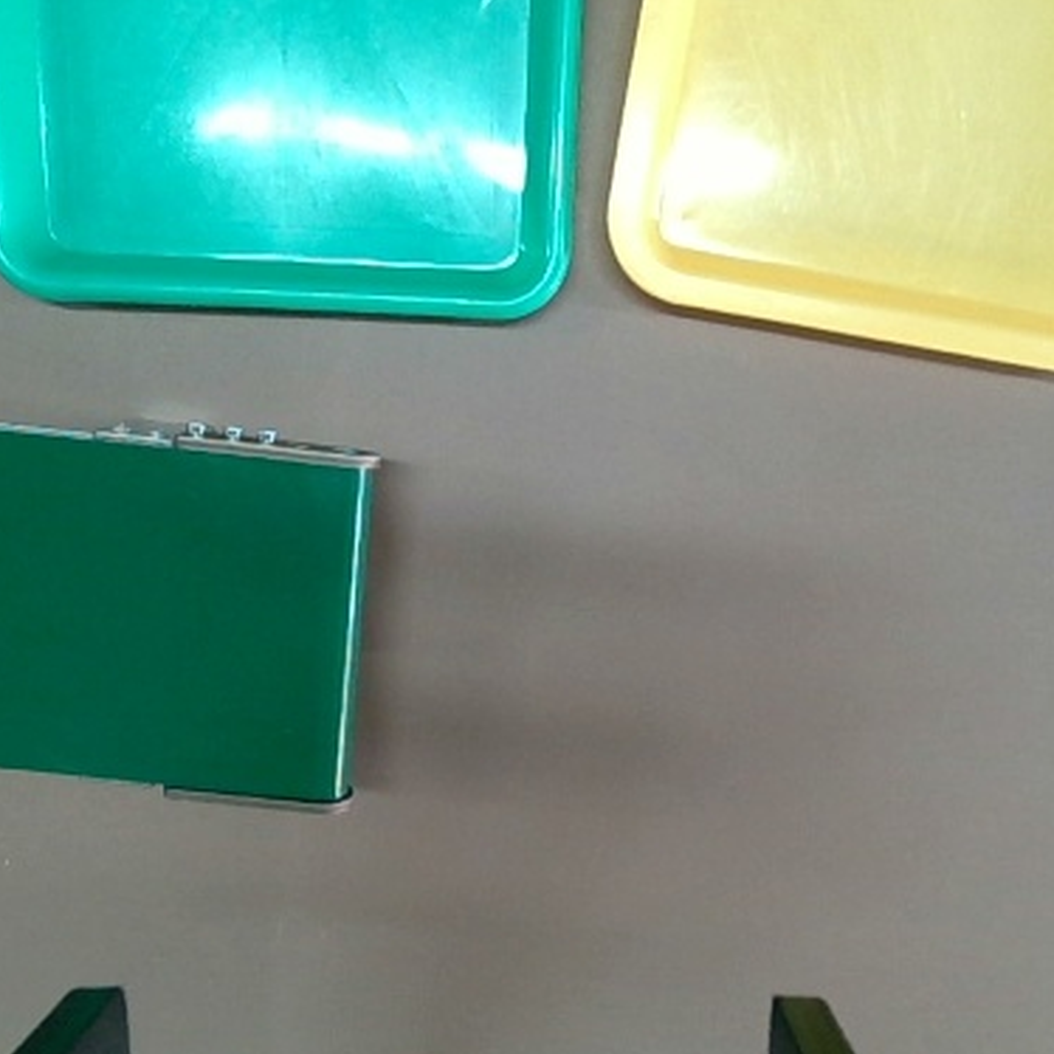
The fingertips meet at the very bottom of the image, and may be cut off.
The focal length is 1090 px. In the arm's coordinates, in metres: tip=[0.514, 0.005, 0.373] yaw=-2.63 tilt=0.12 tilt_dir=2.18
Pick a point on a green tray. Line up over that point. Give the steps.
Green tray: at (221, 128)
Where the gripper would land: (491, 566)
Error right in the picture ~ -0.114 m
Error up in the picture ~ 0.198 m
Picture right, in the arm's axes = (cos(yaw), sin(yaw)) = (cos(-2.63), sin(-2.63)) = (-0.872, -0.490)
Picture up, in the arm's axes = (-sin(yaw), cos(yaw)) = (0.490, -0.872)
Move = error right * picture right + error up * picture up = -0.114 * (-0.872, -0.490) + 0.198 * (0.490, -0.872) = (0.196, -0.117) m
New position = tip + move = (0.514, 0.005) + (0.196, -0.117) = (0.710, -0.112) m
Length of the move = sqrt(0.196**2 + (-0.117)**2) = 0.228 m
Lined up already (within 0.02 m)? 0.228 >= 0.02, so no
